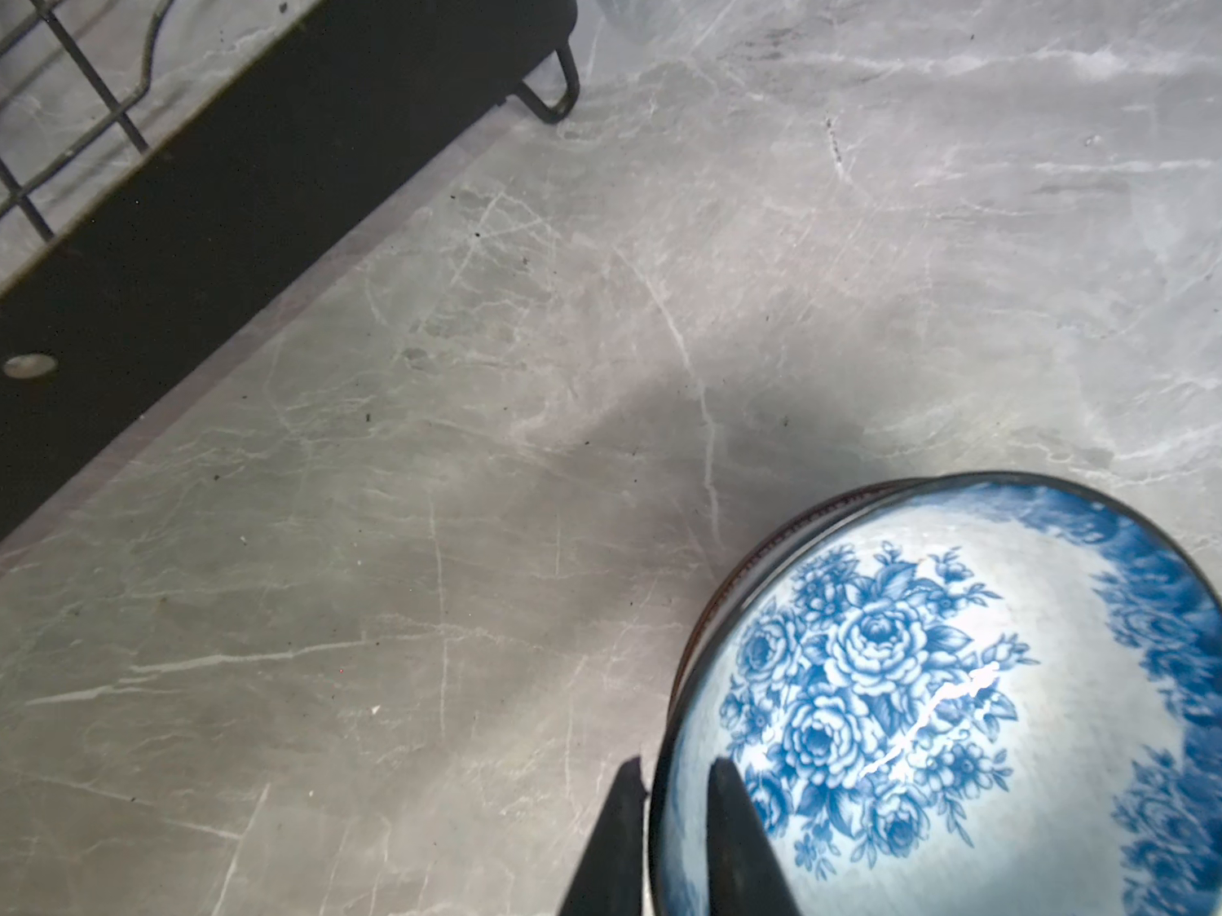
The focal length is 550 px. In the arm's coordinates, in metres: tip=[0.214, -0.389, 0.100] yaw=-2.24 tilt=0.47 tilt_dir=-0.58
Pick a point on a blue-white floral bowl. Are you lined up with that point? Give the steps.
Blue-white floral bowl: at (966, 684)
Where the gripper would land: (673, 795)
Offset right in the picture ≈ 0.069 m
Offset up in the picture ≈ 0.005 m
Picture right, in the arm's axes = (cos(yaw), sin(yaw)) = (cos(-2.24), sin(-2.24)) = (-0.620, -0.784)
Picture up, in the arm's axes = (-sin(yaw), cos(yaw)) = (0.784, -0.620)
Move = offset right × picture right + offset up × picture up = 0.069 × (-0.620, -0.784) + 0.005 × (0.784, -0.620) = (-0.039, -0.057) m
New position = tip + move = (0.214, -0.389) + (-0.039, -0.057) = (0.175, -0.446) m
Length of the move = √((-0.039)² + (-0.057)²) = 0.069 m
Lined up (within 0.02 m)? 0.069 ≥ 0.02, so no
